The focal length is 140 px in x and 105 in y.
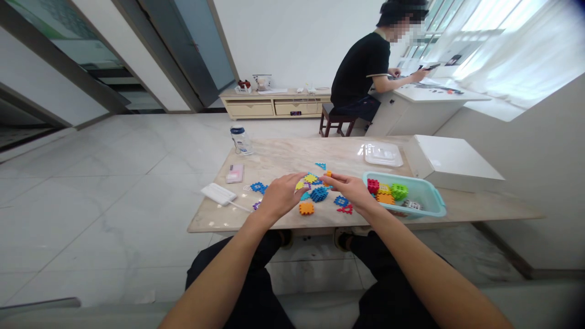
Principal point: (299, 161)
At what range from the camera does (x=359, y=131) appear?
71.52 inches

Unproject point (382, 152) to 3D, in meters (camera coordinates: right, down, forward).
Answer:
(0.482, -0.071, 0.845)

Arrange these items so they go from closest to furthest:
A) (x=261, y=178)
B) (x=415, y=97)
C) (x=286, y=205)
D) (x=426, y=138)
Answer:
(x=286, y=205) → (x=261, y=178) → (x=426, y=138) → (x=415, y=97)

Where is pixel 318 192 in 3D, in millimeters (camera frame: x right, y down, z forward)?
(79, 170, 598)

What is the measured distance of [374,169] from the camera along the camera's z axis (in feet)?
2.48

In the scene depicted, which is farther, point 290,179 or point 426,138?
point 426,138

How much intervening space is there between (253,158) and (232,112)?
1516 millimetres

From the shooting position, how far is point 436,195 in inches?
19.30

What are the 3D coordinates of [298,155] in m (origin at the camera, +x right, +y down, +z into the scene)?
(-0.006, -0.050, 0.836)

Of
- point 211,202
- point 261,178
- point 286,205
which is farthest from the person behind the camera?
point 261,178

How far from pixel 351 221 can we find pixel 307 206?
17.8 centimetres

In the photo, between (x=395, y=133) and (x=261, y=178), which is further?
(x=395, y=133)

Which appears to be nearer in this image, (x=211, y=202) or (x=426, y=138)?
(x=211, y=202)

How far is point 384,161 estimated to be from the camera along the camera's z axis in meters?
0.79

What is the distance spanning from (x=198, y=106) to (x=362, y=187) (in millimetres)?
2814

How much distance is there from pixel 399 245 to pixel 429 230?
1003 millimetres

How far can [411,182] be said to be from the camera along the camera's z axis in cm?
55.6

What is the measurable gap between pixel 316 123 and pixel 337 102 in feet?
2.23

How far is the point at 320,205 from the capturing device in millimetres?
581

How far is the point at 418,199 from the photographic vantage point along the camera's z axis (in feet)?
1.81

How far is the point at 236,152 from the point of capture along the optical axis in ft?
2.63

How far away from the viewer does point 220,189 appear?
0.61 m

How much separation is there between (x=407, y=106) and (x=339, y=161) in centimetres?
67.0
